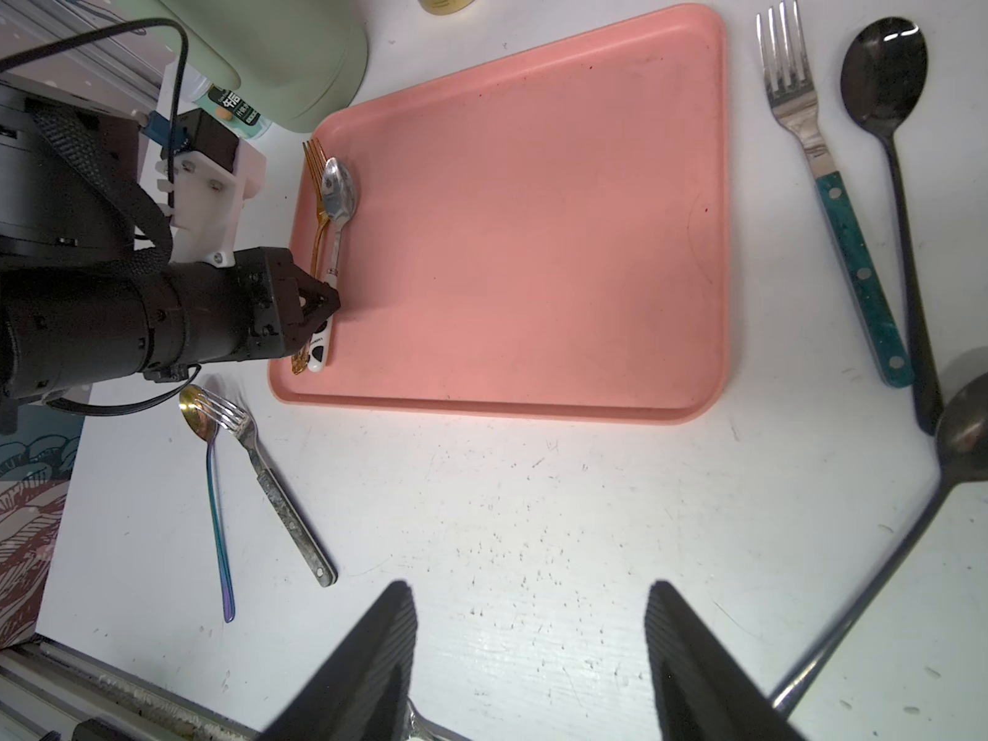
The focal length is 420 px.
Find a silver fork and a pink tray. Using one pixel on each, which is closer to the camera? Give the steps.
Silver fork: at (236, 420), depth ≈ 39.7 cm
Pink tray: at (533, 268), depth ≈ 30.5 cm
Compare the depths: 30.5 < 39.7
Closer: pink tray
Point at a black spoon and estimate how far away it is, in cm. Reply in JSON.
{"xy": [882, 78], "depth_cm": 22.8}
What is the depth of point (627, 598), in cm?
24.4
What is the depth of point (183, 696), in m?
0.366
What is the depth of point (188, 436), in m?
0.426
